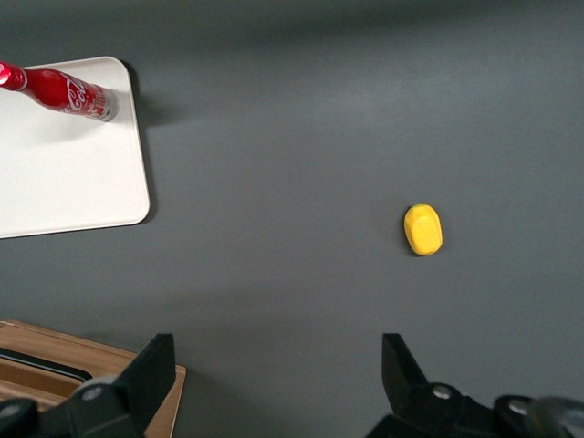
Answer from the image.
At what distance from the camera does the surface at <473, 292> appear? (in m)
0.578 m

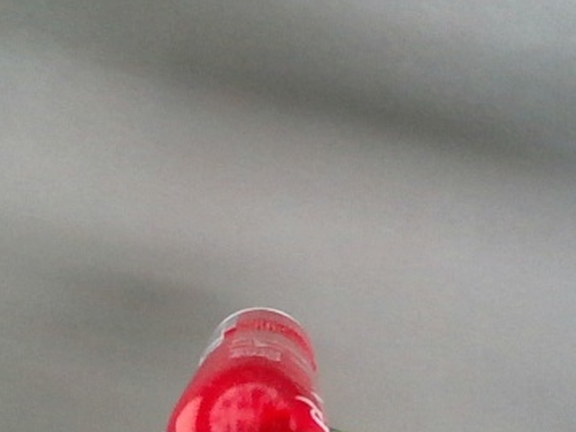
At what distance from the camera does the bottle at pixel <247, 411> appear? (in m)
0.160 m

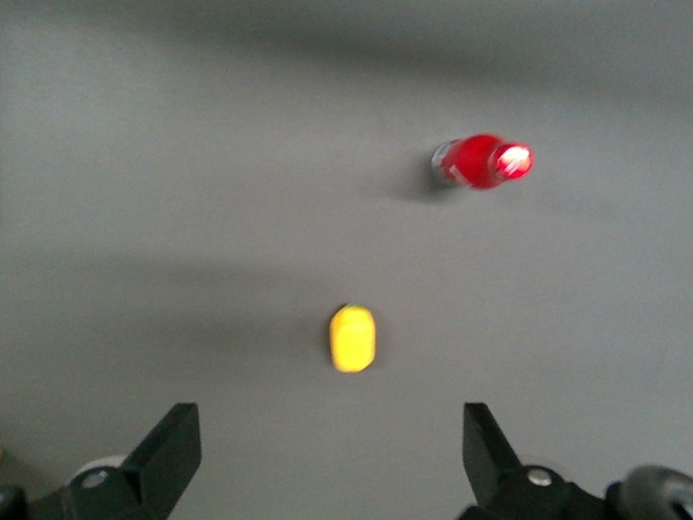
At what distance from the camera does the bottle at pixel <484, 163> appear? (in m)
0.367 m

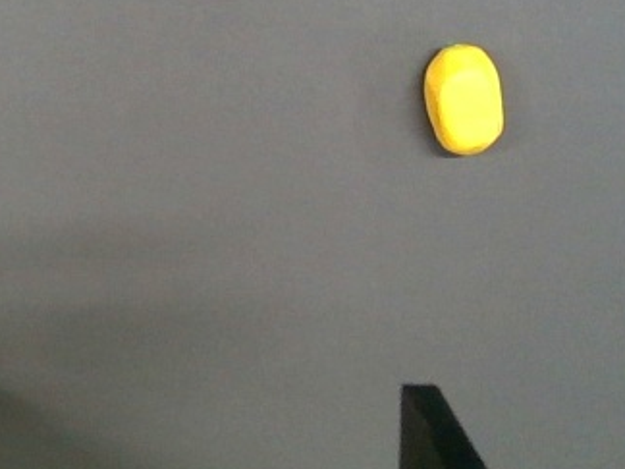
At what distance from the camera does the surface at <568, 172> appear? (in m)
0.597 m

